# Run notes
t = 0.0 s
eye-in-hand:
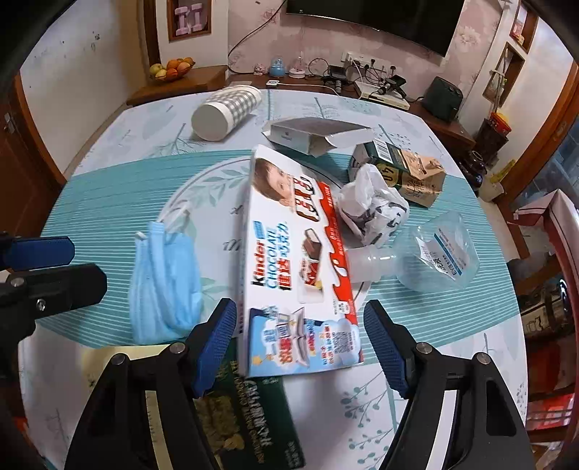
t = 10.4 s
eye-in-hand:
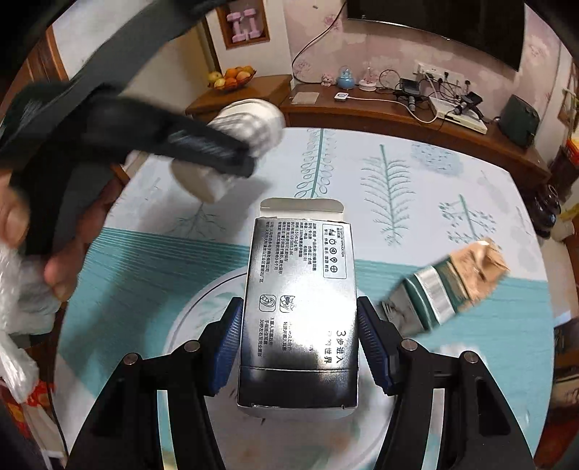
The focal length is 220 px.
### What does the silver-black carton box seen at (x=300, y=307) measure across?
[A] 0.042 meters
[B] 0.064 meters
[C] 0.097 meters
[B] 0.064 meters

